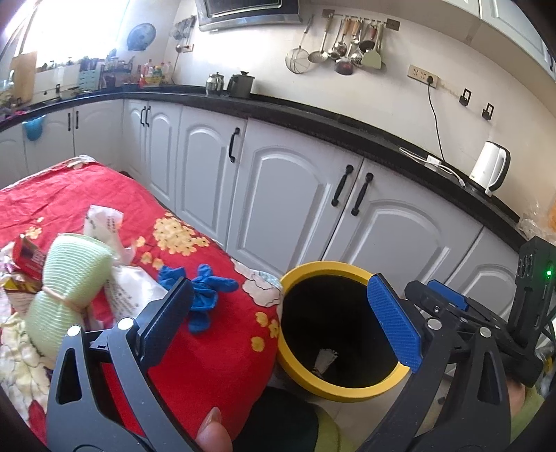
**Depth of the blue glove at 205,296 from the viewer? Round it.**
About 20 cm.

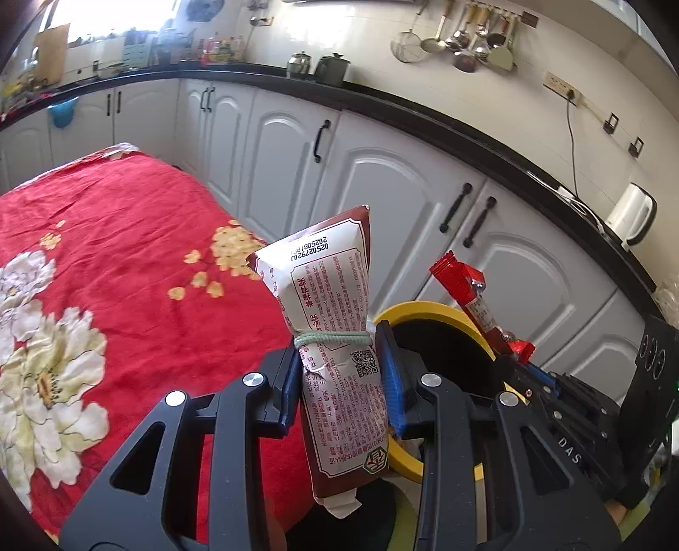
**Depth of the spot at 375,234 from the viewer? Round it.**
About 68 cm.

